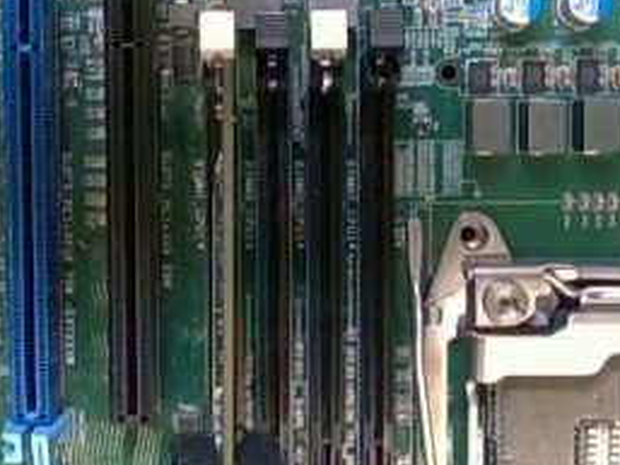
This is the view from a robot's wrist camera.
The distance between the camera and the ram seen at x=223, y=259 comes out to 18.8 cm.
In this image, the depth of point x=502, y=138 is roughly 19.1 cm.
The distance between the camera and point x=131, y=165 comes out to 18.6 cm.
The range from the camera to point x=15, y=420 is 18.5 cm.
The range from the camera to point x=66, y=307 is 19.4 cm.
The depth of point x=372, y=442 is 19.6 cm.
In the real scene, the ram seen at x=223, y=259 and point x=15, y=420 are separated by 5.3 cm, point to point.
